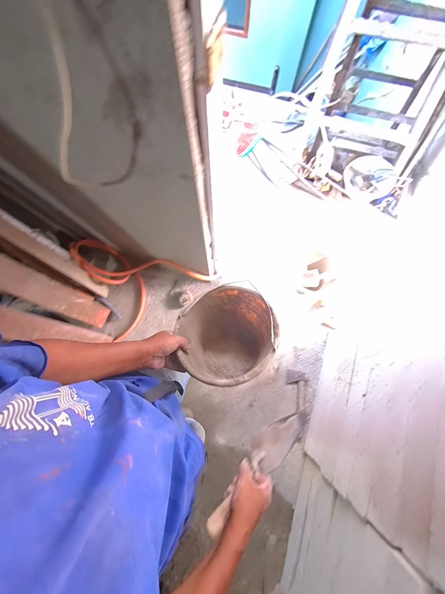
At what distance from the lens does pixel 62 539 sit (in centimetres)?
16.7

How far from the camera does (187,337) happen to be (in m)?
0.646

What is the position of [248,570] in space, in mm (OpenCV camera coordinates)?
(116, 1217, 1090)

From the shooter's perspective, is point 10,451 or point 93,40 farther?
point 93,40

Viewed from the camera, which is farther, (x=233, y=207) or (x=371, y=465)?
(x=233, y=207)

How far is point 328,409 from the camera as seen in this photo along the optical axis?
3.480 feet

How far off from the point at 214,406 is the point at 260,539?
0.599 metres

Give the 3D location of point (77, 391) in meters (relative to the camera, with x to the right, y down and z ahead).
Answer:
(-0.174, 0.113, 0.294)

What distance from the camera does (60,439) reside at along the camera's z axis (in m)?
0.219

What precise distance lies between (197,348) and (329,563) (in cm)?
85.9

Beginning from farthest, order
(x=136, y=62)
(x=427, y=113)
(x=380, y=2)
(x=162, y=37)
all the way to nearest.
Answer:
(x=427, y=113) > (x=380, y=2) > (x=136, y=62) > (x=162, y=37)

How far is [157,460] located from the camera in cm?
30.8

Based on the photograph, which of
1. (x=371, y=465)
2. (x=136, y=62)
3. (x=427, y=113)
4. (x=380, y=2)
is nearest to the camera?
(x=136, y=62)

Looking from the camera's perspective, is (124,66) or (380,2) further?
(380,2)

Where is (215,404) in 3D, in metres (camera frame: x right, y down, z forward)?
(-0.035, 0.545, 1.237)

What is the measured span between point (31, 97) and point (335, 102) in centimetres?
136.1

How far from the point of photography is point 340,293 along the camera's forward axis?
1316 millimetres

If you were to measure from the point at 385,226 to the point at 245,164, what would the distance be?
0.838 m

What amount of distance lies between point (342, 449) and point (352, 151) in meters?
1.700

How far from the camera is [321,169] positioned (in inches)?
54.71

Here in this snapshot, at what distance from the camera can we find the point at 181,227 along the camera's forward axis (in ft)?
3.698

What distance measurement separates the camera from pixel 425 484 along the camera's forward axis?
56.2cm

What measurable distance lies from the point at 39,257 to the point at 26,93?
25.53 inches
